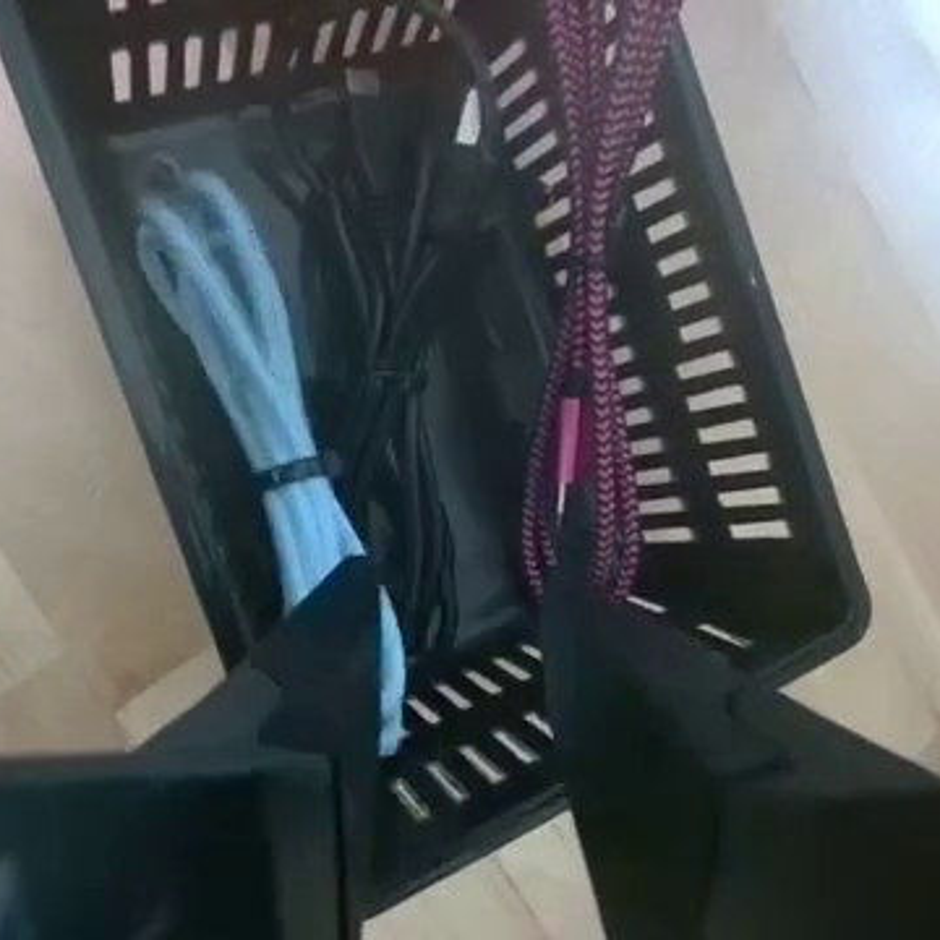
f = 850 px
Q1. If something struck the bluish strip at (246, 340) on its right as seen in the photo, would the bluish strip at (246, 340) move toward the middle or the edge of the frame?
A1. The edge

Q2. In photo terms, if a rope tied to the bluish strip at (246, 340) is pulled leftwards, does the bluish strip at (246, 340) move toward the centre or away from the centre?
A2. Away from the centre

